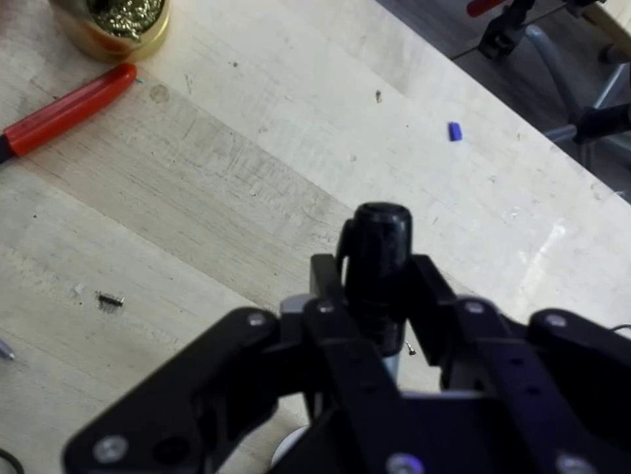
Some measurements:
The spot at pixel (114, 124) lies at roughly 0.300m from the camera.
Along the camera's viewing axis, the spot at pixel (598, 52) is 1.535m out.
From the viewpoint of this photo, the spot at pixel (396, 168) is 0.358m away.
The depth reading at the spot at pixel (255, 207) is 0.328m.
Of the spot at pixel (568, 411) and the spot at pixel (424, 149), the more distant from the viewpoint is the spot at pixel (424, 149).
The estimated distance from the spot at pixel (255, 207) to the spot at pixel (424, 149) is 0.135m.
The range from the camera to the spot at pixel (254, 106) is 0.326m.
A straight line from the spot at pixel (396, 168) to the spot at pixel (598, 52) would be 1.515m long.
